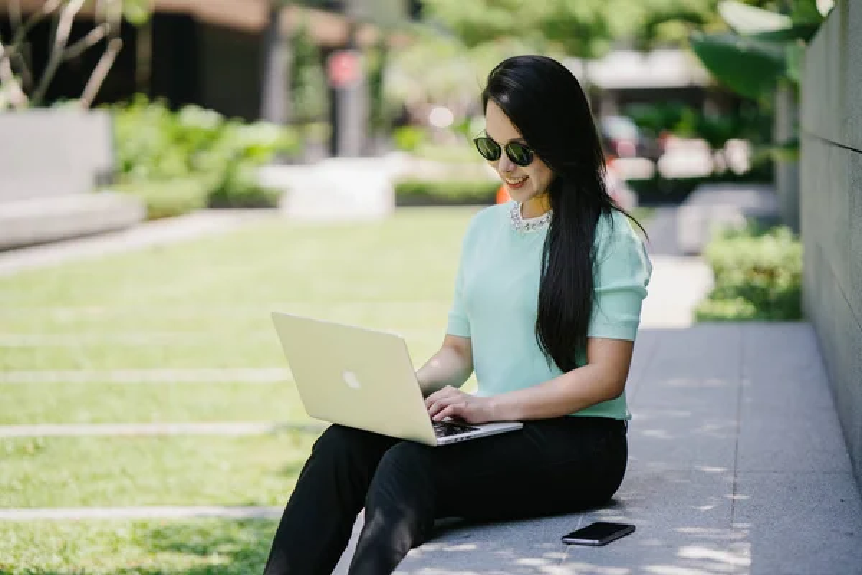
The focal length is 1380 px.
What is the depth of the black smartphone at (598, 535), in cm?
371.5
